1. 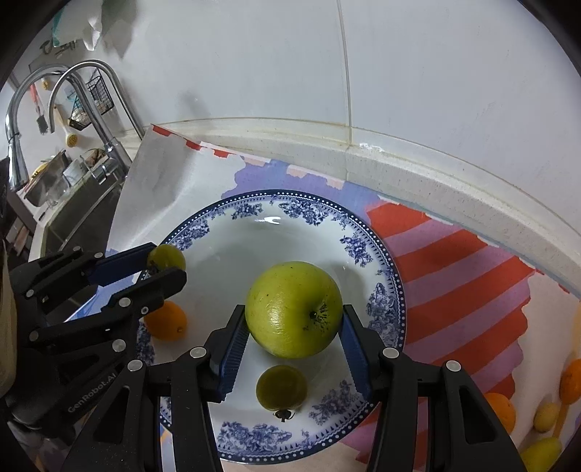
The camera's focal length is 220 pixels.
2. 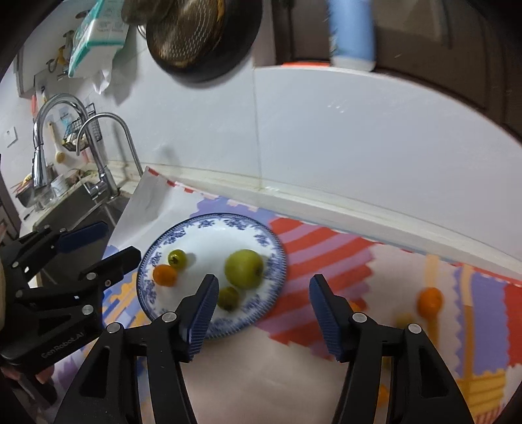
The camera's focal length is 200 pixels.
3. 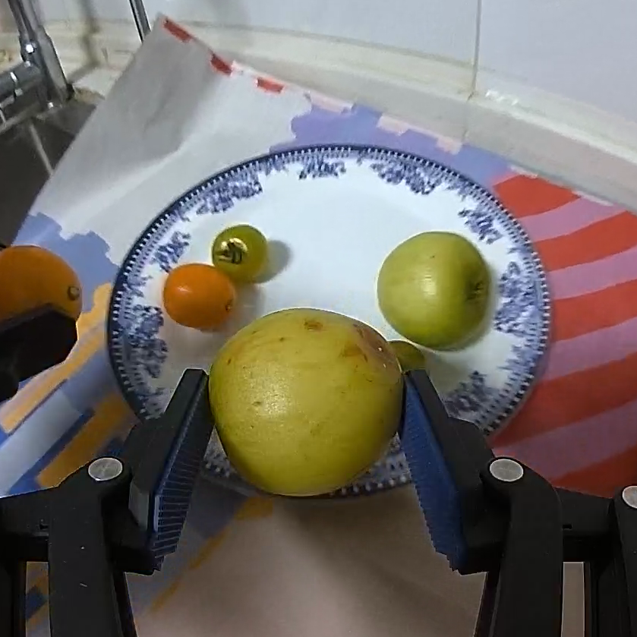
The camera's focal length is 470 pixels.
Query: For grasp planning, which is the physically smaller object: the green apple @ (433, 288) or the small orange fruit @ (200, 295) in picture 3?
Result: The small orange fruit
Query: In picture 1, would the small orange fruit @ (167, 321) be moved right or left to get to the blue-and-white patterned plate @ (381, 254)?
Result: Right
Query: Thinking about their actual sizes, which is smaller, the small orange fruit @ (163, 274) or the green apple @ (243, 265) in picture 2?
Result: The small orange fruit
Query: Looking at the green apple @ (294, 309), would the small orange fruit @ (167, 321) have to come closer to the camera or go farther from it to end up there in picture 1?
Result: Closer
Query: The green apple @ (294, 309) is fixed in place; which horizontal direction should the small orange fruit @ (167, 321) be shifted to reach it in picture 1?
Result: Right
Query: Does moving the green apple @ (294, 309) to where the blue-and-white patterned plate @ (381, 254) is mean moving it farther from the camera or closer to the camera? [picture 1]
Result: Farther
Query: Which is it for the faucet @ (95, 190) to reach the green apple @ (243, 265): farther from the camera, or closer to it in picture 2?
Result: Closer
